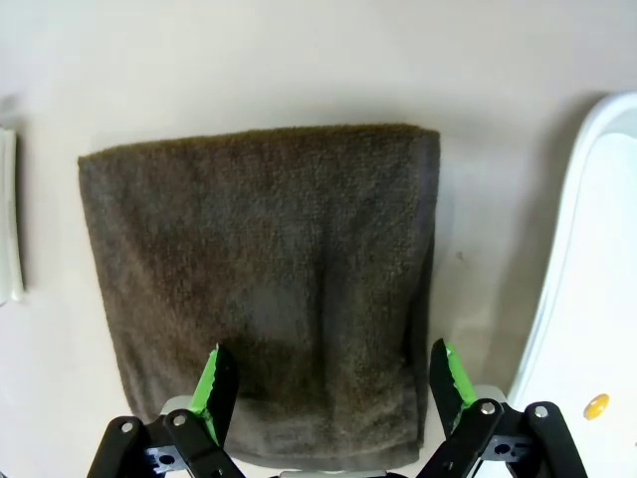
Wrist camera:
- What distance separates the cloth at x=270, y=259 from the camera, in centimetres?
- Close to 14.1 cm.
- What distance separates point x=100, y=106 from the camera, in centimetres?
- Close to 15.1 cm.
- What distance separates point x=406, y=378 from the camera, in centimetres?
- Close to 14.6 cm.
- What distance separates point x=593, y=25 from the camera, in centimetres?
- Close to 10.8 cm.
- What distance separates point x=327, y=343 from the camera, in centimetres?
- Close to 14.5 cm.
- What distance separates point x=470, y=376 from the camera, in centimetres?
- Close to 15.2 cm.
